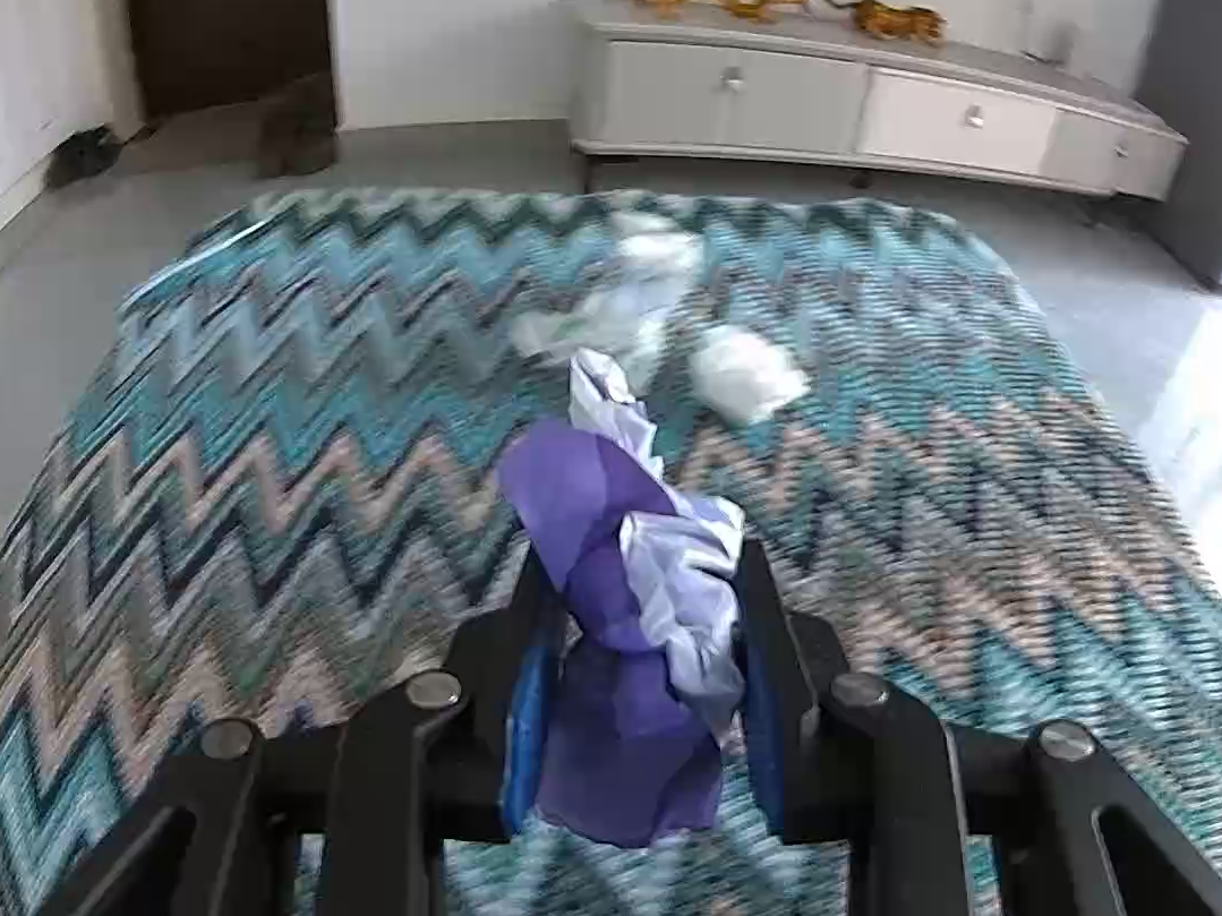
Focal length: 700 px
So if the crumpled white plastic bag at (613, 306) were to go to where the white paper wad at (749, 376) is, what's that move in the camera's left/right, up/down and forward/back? Right 0.063 m, then down 0.034 m, then back 0.017 m
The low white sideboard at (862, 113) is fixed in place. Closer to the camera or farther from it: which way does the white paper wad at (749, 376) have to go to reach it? Farther
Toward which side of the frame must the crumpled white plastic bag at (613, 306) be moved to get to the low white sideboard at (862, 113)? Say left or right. Right
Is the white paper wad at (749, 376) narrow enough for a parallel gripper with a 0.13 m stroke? Yes
